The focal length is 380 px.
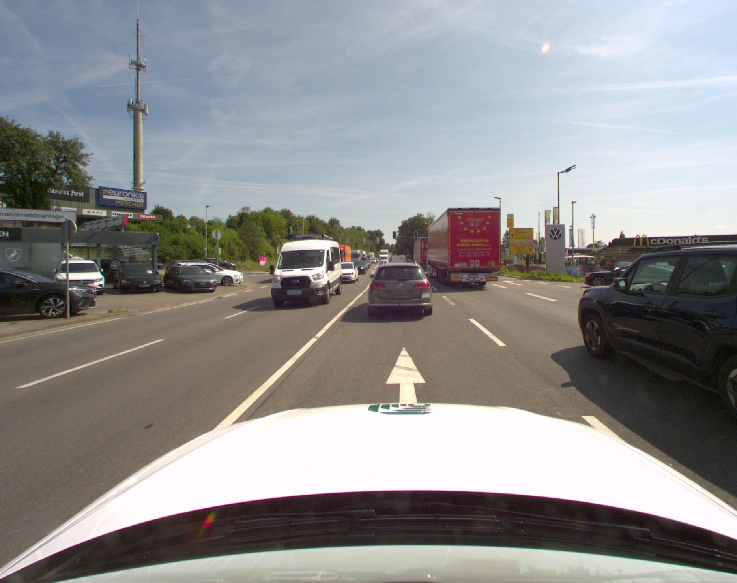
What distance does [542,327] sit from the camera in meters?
8.11

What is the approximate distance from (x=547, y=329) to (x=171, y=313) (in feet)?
39.5

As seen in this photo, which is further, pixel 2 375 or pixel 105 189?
pixel 105 189

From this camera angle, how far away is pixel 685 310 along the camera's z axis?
3762 mm

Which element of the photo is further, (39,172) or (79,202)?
(79,202)

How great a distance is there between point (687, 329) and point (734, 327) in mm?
531

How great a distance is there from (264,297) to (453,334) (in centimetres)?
1295

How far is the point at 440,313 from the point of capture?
10568 mm

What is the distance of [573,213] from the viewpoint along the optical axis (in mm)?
38825

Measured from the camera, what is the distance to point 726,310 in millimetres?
3273

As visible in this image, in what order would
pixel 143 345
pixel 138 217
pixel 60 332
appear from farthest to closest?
pixel 138 217, pixel 60 332, pixel 143 345

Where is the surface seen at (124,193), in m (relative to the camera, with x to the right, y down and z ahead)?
(-41.11, -16.57, 66.81)

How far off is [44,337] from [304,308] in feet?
21.4

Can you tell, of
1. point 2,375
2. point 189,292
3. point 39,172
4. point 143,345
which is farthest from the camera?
point 39,172

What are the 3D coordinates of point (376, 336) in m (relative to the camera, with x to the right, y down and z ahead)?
(0.19, 0.85, 7.64)

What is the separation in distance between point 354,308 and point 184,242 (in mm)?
49419

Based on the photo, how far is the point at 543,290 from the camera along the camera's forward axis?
17165 millimetres

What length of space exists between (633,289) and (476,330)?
369 centimetres

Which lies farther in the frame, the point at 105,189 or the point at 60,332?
the point at 105,189

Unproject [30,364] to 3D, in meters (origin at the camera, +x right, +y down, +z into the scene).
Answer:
(-5.62, 1.17, 6.95)

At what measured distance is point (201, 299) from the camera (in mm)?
18978

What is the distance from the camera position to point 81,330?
1036cm

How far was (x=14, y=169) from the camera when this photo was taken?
130 ft
